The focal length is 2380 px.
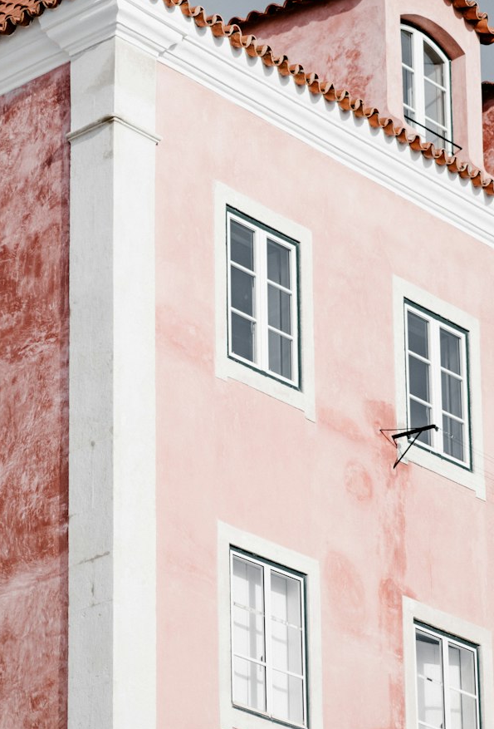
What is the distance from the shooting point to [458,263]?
80.8ft

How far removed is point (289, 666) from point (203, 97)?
208 inches

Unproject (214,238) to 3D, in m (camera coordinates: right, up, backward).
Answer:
(-0.29, 1.13, -21.54)

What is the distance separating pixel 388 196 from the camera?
23972 millimetres

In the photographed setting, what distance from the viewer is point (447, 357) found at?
2426cm

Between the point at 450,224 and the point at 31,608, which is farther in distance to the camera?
the point at 450,224

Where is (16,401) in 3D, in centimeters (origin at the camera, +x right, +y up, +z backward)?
(-202, -33, -2089)

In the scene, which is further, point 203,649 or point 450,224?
point 450,224

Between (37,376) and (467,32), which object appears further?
(467,32)

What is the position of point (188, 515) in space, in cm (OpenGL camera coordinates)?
(-49, -128, -2030)

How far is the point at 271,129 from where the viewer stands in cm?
2268

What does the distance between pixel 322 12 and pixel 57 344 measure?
7071 millimetres

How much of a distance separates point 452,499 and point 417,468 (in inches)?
22.5

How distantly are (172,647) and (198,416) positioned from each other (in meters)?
2.17

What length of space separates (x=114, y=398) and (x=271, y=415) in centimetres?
207

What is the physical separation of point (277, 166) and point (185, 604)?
15.6 feet

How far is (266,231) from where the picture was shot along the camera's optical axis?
22.3 m

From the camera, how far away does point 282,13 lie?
26.9 meters

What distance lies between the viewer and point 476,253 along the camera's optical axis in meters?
25.0

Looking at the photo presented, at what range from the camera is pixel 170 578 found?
19892 millimetres

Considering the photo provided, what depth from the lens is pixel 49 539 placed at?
66.0ft
